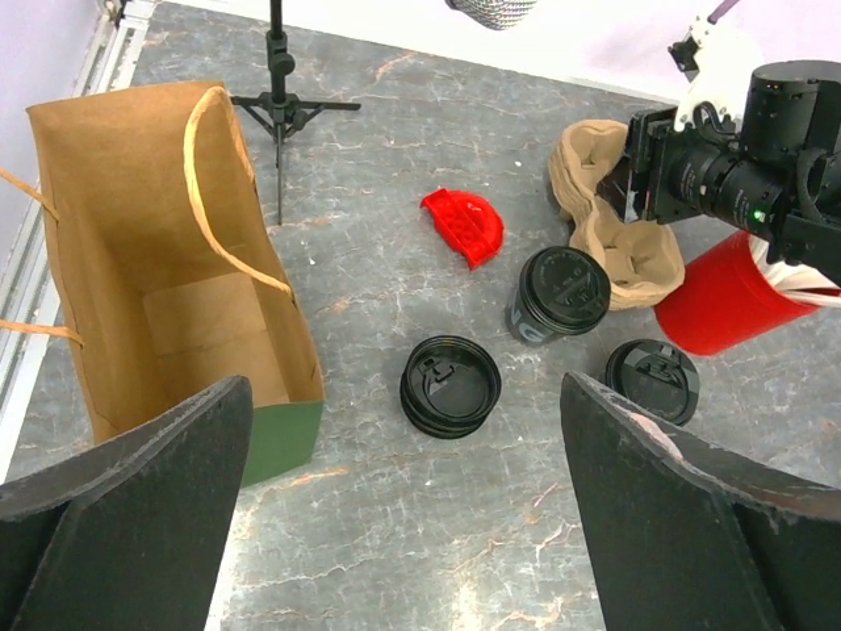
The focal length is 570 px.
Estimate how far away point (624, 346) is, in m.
0.531
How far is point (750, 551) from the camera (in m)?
0.066
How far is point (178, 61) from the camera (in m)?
0.665
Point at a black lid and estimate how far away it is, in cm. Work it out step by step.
Location: (651, 375)
Opposite edges: (612, 352), (697, 398)
Size in the image = √((697 − 612)² + (398 − 352)²) = 97 px
Physical size ≈ 8.6 cm
Distance from the camera = focal length × physical size ÷ size in the image = 570 × 8.6 ÷ 97 = 50.5 cm
